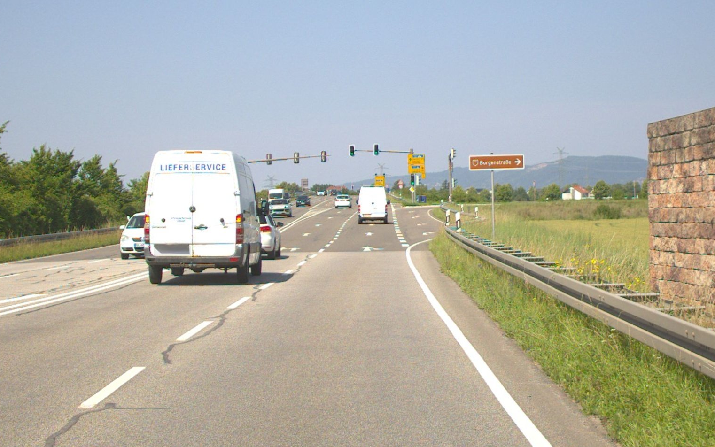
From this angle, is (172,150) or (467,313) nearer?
(467,313)

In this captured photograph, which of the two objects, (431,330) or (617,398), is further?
(431,330)

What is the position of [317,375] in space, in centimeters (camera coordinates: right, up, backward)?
(-36, -136, -1451)

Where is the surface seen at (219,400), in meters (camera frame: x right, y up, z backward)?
(-1.10, -1.40, -12.85)

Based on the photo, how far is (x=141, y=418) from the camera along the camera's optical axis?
11652mm

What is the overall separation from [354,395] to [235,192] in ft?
57.9

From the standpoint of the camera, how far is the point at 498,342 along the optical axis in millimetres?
17976

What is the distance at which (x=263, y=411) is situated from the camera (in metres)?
12.0

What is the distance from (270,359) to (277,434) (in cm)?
527

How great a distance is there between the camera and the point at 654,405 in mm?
11153

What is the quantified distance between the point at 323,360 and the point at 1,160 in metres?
58.6

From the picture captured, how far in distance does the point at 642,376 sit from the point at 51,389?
16.4 ft

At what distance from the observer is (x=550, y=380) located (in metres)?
14.1

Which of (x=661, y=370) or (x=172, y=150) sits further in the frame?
(x=172, y=150)

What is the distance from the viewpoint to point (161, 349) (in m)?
17.0

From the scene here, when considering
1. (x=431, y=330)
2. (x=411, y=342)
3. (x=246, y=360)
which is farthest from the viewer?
(x=431, y=330)

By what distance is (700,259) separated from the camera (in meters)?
16.2

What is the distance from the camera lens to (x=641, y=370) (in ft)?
38.2

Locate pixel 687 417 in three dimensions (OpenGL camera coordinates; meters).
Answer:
(2.05, -1.20, -9.97)

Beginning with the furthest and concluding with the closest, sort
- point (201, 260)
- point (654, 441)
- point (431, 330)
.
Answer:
point (201, 260) → point (431, 330) → point (654, 441)

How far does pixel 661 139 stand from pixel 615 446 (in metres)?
8.25

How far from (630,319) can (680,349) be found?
2.59m

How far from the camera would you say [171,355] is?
16.4 metres
